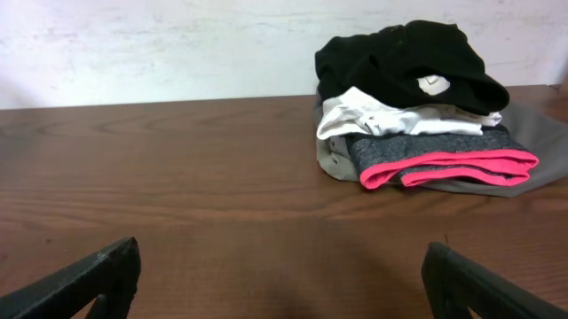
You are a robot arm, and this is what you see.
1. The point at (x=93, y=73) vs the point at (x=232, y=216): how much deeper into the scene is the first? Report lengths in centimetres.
Roughly 25.2 centimetres
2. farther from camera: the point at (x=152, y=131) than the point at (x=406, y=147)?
Yep
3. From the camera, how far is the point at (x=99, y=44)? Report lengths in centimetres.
Roughly 54.3 centimetres
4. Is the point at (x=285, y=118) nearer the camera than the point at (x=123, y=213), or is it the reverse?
The point at (x=123, y=213)
